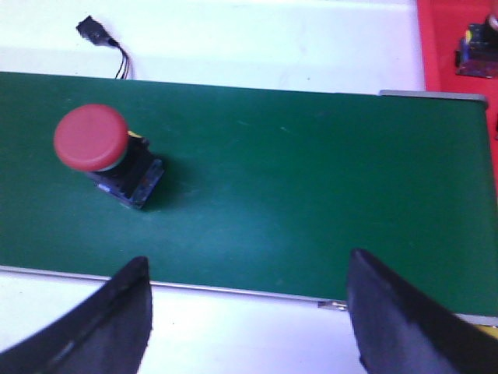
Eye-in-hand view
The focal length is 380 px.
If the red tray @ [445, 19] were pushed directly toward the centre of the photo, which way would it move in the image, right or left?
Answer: left
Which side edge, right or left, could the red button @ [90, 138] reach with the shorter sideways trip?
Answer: left
